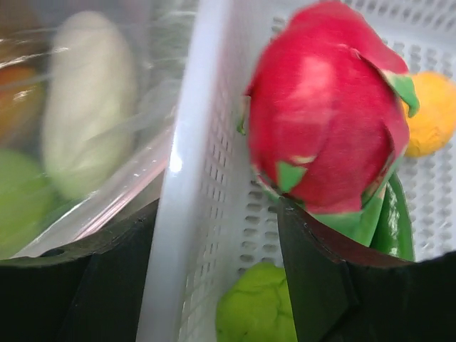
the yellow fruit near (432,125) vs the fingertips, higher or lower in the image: Higher.
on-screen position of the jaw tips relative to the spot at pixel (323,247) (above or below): Above.
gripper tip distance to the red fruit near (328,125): 0.066 m.
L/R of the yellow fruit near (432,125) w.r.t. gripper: Right.
